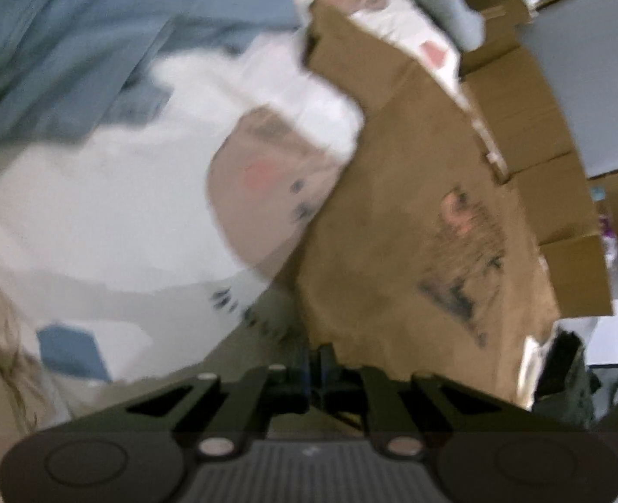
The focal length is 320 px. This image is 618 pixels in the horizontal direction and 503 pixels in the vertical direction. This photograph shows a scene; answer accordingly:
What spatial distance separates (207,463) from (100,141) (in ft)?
0.86

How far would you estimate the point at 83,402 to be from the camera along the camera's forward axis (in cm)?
17.3

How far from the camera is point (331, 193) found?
0.34 metres

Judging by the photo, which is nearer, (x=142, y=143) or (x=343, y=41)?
(x=142, y=143)

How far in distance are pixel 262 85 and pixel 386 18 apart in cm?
31.8

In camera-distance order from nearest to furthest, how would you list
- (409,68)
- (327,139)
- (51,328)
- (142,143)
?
(51,328)
(142,143)
(327,139)
(409,68)

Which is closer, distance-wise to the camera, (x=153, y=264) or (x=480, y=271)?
(x=153, y=264)

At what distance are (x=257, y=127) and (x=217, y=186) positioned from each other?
0.08 metres

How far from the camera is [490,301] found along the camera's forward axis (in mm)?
465

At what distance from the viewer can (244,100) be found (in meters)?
0.30

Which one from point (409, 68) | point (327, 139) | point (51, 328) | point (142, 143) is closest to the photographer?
point (51, 328)

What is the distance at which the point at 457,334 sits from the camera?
15.80 inches

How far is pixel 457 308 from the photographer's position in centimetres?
41.0

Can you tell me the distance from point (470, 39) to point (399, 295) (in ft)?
1.96

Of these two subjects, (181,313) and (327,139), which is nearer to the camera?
(181,313)

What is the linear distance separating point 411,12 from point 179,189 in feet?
1.80

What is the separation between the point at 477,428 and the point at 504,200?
65.1 cm

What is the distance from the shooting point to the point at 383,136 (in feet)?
1.30

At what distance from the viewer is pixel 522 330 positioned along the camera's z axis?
0.53m

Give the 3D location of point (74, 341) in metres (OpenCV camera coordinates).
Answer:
(-0.171, 0.063, 0.180)

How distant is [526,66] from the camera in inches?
21.80

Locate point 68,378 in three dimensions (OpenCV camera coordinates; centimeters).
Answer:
(-17.6, 9.0, 17.1)

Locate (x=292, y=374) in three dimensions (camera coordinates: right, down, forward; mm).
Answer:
(-6, 39, 98)
